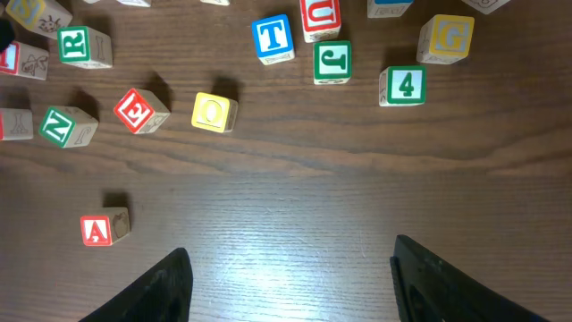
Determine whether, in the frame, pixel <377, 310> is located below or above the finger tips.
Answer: below
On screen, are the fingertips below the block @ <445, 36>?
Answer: yes
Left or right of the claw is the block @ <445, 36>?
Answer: right
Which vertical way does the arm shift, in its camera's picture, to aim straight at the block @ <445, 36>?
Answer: up
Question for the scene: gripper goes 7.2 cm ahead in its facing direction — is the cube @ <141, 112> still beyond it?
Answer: yes
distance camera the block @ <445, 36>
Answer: 22.4 cm
